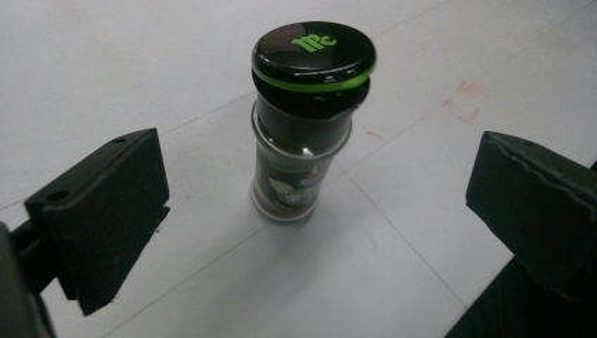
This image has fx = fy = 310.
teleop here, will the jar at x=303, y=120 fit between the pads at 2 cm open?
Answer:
no
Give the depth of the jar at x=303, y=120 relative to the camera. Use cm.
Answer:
10.1
